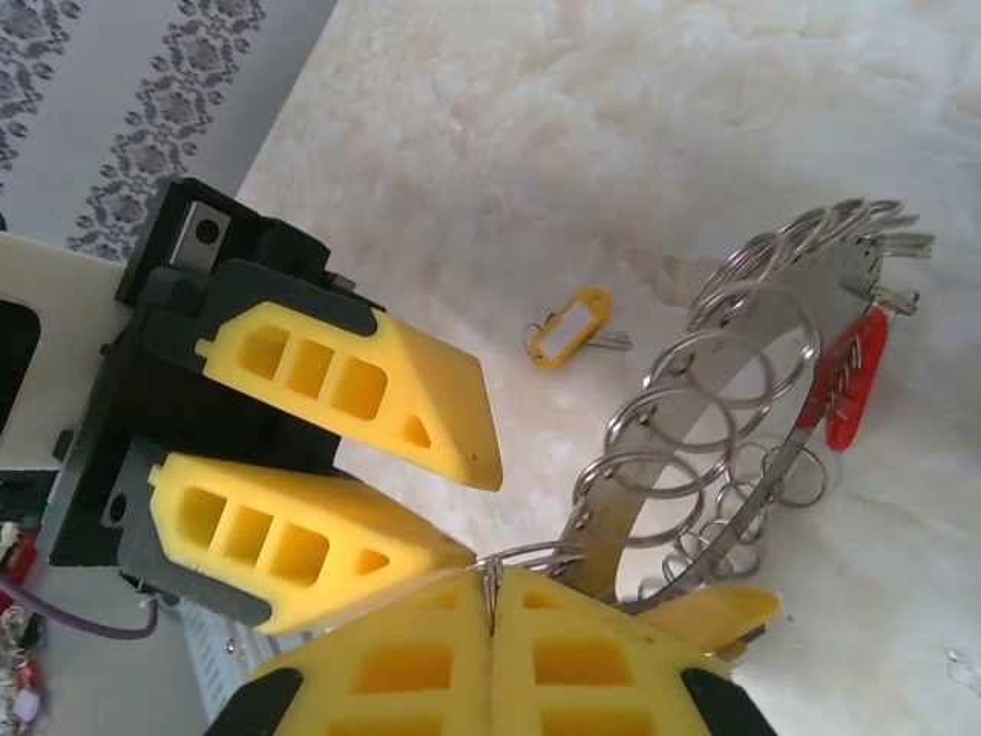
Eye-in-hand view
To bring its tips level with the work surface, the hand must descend 15.8 cm.
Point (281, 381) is 17.4 cm above the work surface.
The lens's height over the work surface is 23.5 cm.
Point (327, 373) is 16.9 cm above the work surface.
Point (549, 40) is 0.0 cm above the work surface.
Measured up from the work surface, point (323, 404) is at 17.0 cm.
